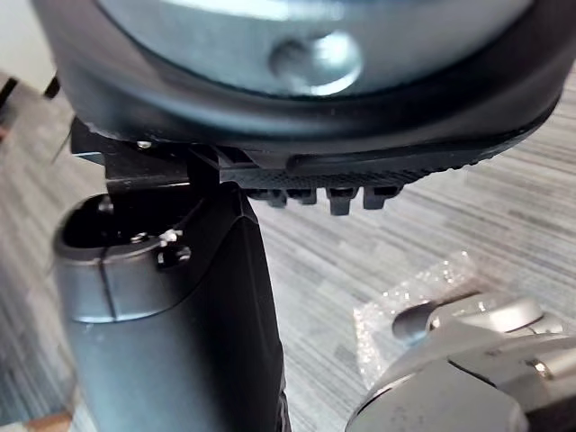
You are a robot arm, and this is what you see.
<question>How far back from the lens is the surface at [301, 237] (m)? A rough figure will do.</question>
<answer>0.70</answer>
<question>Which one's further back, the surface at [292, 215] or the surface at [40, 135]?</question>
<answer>surface at [40, 135]</answer>
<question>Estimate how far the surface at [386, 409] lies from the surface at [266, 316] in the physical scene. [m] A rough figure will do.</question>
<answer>0.16</answer>
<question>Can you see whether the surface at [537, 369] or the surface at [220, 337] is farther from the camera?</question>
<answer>surface at [537, 369]</answer>
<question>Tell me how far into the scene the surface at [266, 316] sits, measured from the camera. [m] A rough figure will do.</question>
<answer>0.08</answer>
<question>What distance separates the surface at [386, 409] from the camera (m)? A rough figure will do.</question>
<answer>0.18</answer>
